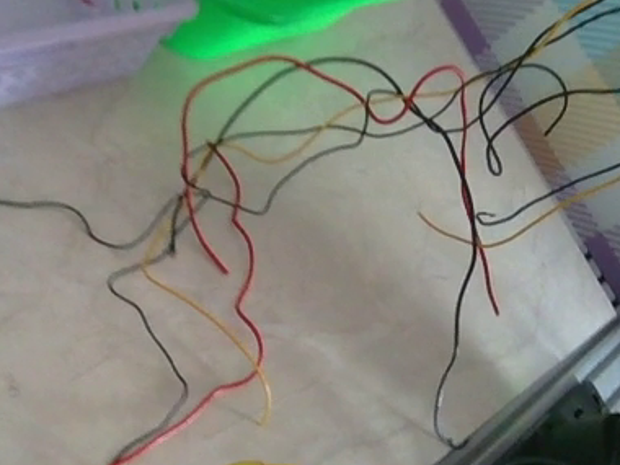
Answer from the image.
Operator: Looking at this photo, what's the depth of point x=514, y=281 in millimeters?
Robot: Approximately 612 millimeters.
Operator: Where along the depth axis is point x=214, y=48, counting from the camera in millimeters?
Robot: Approximately 473 millimeters.
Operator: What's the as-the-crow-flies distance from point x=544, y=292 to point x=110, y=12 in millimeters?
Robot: Approximately 461 millimeters.
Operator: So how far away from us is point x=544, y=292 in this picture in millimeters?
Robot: Approximately 631 millimeters.
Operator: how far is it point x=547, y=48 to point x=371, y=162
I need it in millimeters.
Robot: Approximately 338 millimeters.
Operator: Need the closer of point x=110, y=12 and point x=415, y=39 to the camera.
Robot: Point x=110, y=12.
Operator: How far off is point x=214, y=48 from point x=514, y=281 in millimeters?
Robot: Approximately 347 millimeters.
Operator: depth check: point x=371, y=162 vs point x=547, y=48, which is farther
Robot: Point x=547, y=48.
